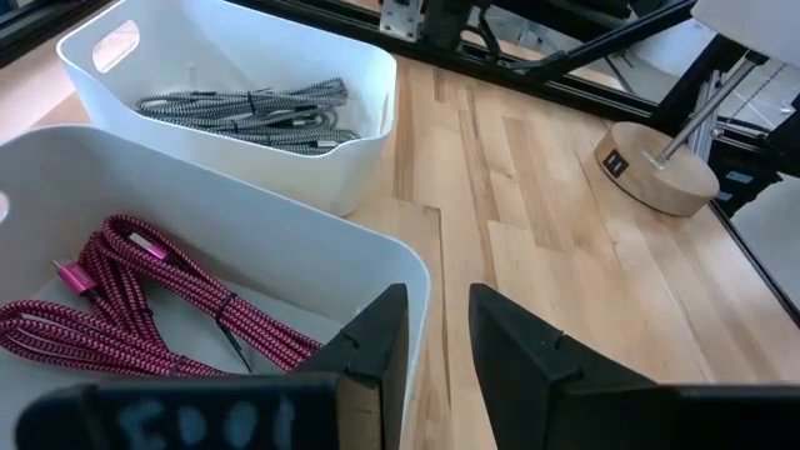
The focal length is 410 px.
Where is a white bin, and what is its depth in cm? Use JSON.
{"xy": [215, 45], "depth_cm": 34.6}
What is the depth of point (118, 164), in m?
0.206
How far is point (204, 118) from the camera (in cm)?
34.1
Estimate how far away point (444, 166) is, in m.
0.412
